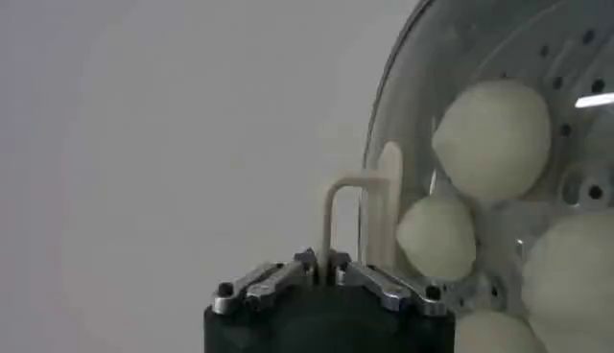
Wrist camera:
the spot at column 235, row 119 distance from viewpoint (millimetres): 479
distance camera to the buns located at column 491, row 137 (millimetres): 192
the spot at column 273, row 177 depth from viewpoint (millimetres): 506
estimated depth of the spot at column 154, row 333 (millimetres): 520
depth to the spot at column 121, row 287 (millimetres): 503
